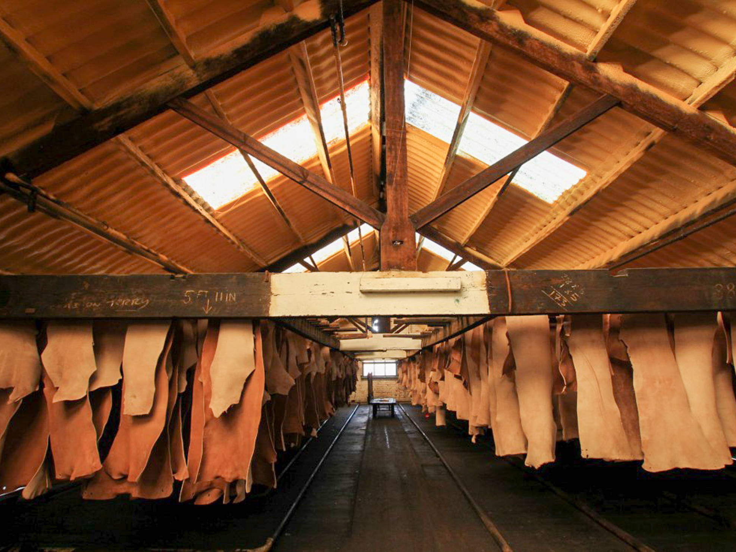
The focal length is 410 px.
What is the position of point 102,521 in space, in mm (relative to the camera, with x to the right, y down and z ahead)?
(-2723, 2531, 4277)

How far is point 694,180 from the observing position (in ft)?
14.9

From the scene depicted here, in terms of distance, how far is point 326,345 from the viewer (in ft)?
23.9

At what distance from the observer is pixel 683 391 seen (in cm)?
234

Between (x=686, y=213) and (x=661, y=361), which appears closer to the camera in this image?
(x=661, y=361)

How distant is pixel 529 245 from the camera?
7469 millimetres

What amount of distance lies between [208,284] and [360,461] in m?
6.07

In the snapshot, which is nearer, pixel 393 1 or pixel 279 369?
pixel 279 369

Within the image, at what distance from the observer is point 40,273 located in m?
5.97

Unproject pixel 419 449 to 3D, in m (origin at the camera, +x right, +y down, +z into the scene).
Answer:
(1.08, 3.61, 8.39)

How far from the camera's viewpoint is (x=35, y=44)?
3.07 m

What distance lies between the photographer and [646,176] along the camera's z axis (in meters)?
4.85

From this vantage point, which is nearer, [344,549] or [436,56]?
[344,549]

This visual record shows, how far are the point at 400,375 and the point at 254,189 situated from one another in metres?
10.5

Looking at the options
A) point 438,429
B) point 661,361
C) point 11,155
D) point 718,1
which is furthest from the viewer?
point 438,429

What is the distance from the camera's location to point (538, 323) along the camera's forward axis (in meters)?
2.79

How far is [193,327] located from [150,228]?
428cm

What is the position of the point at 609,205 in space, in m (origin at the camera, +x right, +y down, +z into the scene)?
(3.47, -1.01, 5.70)

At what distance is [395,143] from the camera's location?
3.54 metres

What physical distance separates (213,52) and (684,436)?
4430 millimetres

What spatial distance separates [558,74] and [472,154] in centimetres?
282

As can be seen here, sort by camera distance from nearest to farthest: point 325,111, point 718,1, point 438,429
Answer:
point 718,1
point 325,111
point 438,429

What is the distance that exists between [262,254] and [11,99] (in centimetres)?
613
